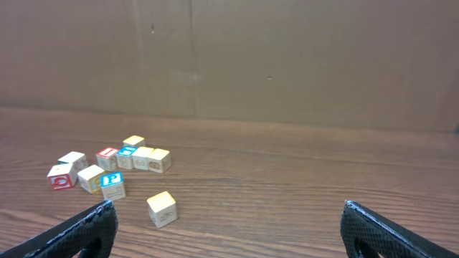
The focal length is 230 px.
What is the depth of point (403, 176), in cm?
41.8
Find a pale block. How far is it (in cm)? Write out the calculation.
Position in the image: (90, 175)
Edges: (80, 185), (105, 172)
Apparent span = √((105 − 80)² + (185 − 172)²) = 28 px
Actual span ≈ 4.3 cm
Depth = focal length × actual span / apparent span = 230 × 4.3 / 28 = 35.3 cm
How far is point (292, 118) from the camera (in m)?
0.608
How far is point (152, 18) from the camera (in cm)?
55.1
